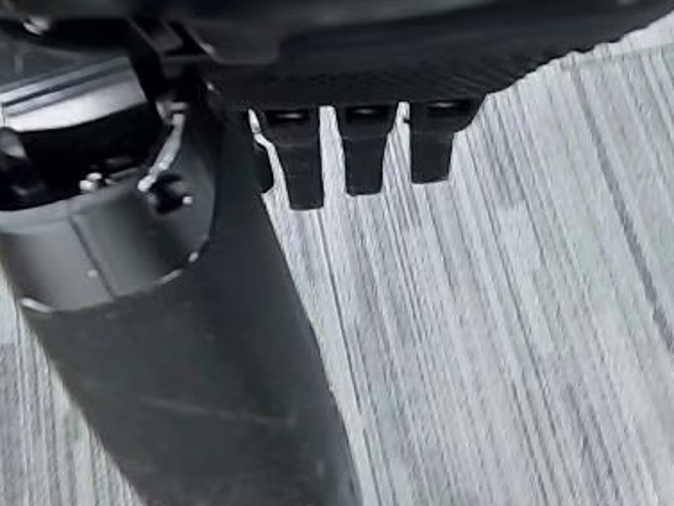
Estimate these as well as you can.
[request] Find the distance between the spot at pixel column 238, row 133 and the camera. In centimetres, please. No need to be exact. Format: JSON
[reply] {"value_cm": 7}
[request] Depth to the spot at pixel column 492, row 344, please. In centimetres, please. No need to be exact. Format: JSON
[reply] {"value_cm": 58}
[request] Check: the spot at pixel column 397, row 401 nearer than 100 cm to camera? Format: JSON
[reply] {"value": true}
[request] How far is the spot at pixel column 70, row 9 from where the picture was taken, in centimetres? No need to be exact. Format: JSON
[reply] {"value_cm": 5}
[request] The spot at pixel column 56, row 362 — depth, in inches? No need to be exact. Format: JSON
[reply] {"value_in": 3}
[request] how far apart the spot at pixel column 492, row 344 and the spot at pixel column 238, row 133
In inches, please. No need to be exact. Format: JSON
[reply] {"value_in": 21}
